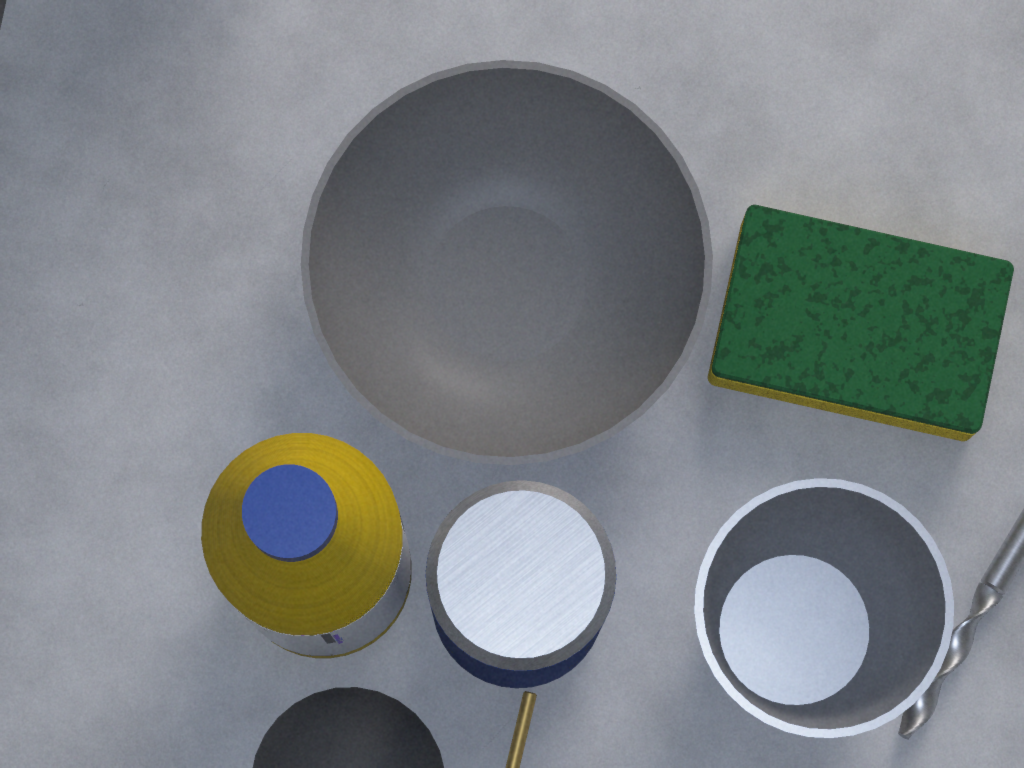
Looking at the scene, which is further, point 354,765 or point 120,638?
point 120,638

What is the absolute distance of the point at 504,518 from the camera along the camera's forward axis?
1064 mm

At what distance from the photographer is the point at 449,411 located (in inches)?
46.25

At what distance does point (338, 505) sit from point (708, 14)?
313 mm

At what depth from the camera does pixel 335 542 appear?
1003mm

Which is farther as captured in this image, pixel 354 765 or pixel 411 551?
pixel 411 551

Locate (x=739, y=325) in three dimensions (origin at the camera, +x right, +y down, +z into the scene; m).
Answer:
(0.086, -0.022, 1.169)

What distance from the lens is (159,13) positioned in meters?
1.216

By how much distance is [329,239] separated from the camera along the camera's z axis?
3.833 ft

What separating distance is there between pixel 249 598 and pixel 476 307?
0.689 ft

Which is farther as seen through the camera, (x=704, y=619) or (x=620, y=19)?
(x=620, y=19)

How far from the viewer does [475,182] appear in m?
1.201

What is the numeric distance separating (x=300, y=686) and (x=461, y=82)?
9.38 inches

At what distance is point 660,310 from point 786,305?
0.158ft

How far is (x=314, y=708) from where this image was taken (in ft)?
3.669

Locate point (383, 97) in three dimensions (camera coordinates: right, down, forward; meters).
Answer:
(-0.051, -0.113, 1.211)

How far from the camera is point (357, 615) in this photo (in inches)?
41.02
